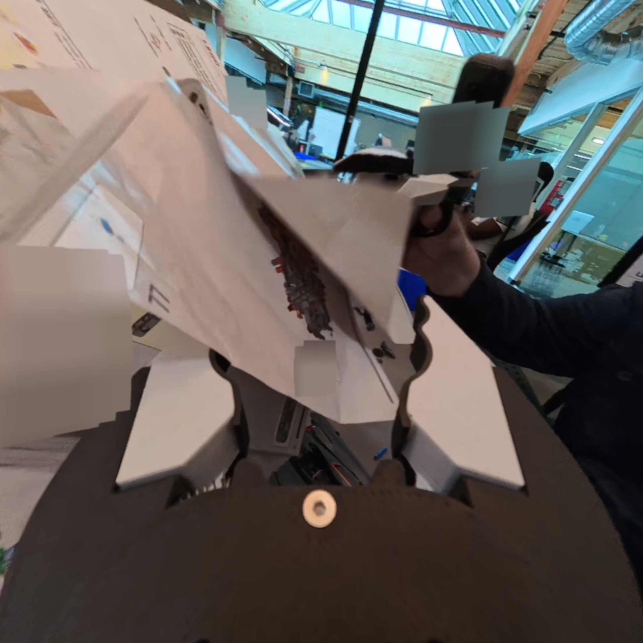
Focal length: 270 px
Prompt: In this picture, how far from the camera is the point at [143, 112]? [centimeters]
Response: 10.3

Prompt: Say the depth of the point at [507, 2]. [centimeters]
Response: 391.5

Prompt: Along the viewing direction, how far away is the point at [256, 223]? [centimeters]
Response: 12.1

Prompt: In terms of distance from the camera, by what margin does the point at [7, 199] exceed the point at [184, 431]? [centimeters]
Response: 5.6

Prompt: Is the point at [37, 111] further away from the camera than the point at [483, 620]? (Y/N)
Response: Y

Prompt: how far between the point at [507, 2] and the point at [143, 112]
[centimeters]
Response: 654.3

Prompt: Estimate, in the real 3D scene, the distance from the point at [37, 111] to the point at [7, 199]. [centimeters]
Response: 5.2

